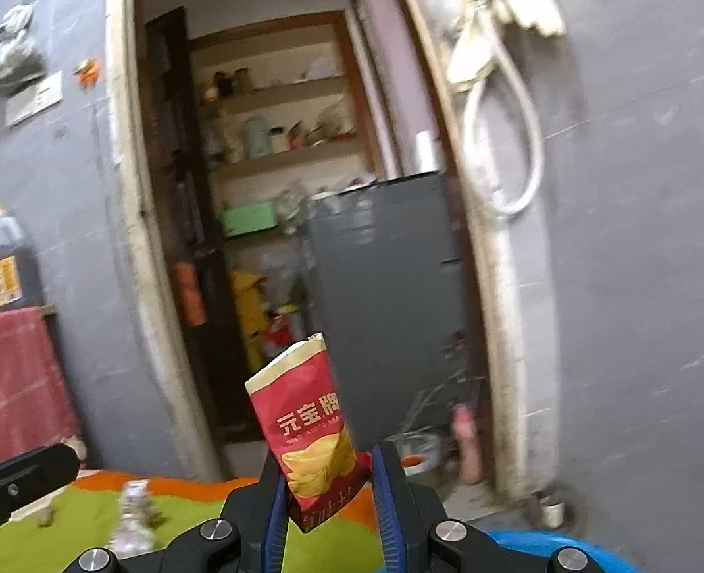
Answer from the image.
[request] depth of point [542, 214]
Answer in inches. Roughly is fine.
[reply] Approximately 31 in.
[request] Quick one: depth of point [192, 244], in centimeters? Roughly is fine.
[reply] Approximately 151 cm.
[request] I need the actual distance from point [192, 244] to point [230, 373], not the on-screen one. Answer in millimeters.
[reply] The distance is about 543 mm.
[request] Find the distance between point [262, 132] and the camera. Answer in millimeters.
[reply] 1962 mm, roughly.
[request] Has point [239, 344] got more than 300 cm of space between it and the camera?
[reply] No.
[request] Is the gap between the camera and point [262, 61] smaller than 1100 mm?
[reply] No.
